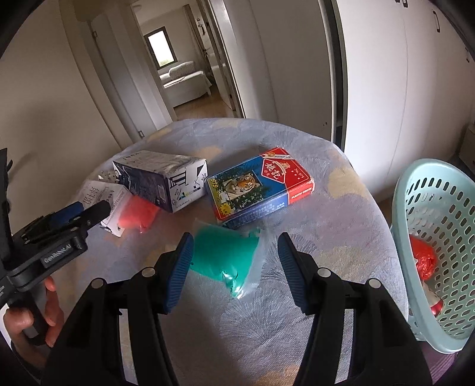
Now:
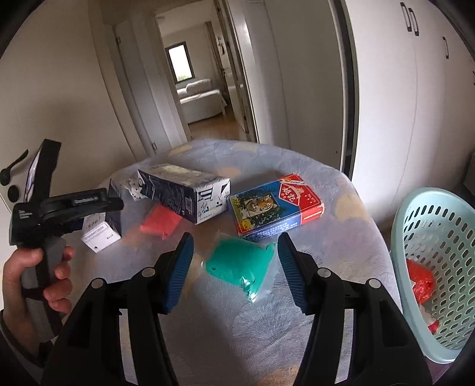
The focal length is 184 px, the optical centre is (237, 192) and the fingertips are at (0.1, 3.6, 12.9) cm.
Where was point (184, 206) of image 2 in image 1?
[158, 195]
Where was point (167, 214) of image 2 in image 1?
[143, 205]
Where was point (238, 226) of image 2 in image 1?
[217, 211]
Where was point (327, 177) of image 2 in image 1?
[316, 149]
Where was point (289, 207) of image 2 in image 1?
[274, 186]
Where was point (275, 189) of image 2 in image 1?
[257, 166]
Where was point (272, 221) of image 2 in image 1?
[255, 203]
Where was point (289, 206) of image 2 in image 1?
[273, 185]
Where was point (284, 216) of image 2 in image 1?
[269, 196]
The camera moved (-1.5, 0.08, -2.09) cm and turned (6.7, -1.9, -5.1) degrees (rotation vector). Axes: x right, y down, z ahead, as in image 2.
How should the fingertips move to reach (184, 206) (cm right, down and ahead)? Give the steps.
Match in image 1: (158, 195)
Lens distortion: too large to triangulate
Depth ≈ 18.9 cm
Right of the camera ≈ -5.7 cm
Down from the camera ≈ 1.5 cm
From the fingertips = (right, down, depth) − fingertips = (-5.7, 1.5, 18.9) − (0.1, 3.6, 12.9) = (-5.8, -2.1, 6.0) cm
Is that point where the fingertips would close? no
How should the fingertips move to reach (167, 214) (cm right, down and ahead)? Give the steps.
Match in image 1: (143, 205)
Lens distortion: too large to triangulate
Depth ≈ 20.6 cm
Right of the camera ≈ -8.3 cm
Down from the camera ≈ 2.5 cm
From the fingertips = (right, down, depth) − fingertips = (-8.3, 2.5, 20.6) − (0.1, 3.6, 12.9) = (-8.4, -1.1, 7.7) cm
Is that point where the fingertips would close? no
